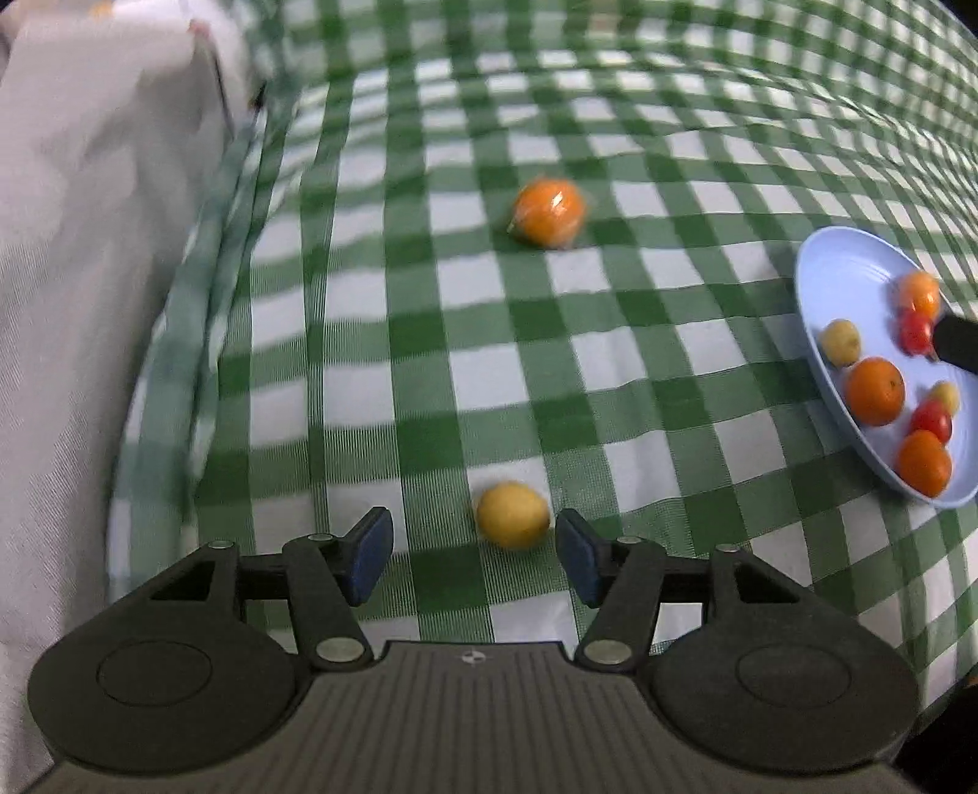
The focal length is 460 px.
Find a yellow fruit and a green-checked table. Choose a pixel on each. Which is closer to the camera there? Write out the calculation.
Yellow fruit: pixel (512, 515), depth ≈ 16.7 cm
Green-checked table: pixel (642, 184), depth ≈ 27.3 cm
Comparison: 16.7 < 27.3
Closer to the camera: yellow fruit
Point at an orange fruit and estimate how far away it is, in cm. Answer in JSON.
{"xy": [549, 212], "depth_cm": 22.9}
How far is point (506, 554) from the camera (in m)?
0.180
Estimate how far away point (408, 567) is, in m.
0.179
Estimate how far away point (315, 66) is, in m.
0.341
